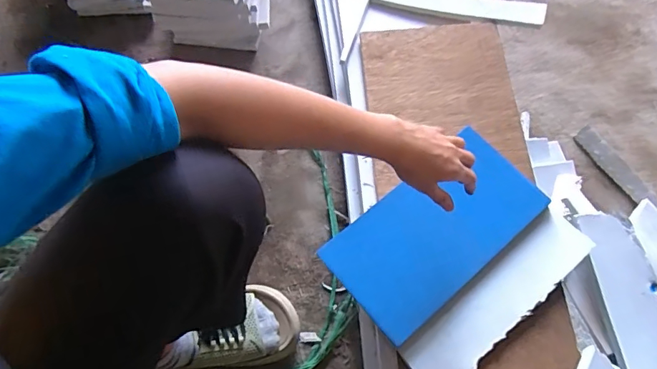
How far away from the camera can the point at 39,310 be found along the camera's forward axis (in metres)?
0.36

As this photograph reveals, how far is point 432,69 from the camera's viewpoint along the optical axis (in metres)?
0.71

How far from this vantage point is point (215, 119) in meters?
0.32

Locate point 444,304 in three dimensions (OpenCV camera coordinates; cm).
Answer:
(14.2, 14.9, 55.4)

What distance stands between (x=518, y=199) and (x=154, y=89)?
19.07 inches

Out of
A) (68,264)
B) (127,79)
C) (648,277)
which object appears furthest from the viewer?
(648,277)

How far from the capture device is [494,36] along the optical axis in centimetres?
73.3

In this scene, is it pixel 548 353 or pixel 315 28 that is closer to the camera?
pixel 548 353

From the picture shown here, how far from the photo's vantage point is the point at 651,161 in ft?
2.46

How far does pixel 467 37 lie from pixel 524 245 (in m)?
0.35

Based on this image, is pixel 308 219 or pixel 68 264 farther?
pixel 308 219

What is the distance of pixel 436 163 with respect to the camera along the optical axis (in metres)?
0.45

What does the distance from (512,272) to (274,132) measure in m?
0.39

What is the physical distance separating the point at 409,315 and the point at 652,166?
0.52 meters

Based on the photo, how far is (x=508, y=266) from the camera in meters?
0.57

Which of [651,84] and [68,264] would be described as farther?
[651,84]

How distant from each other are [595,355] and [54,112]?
0.58 metres

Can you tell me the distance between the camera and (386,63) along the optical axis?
71.6 centimetres

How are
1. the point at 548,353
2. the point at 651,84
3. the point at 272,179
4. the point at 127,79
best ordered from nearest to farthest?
the point at 127,79
the point at 548,353
the point at 272,179
the point at 651,84

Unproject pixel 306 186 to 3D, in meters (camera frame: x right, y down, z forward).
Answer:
(-0.035, 0.003, 0.722)

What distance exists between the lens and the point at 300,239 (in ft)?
2.27

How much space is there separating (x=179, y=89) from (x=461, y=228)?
40.8cm

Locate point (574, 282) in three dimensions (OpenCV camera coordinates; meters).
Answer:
(0.344, 0.138, 0.630)
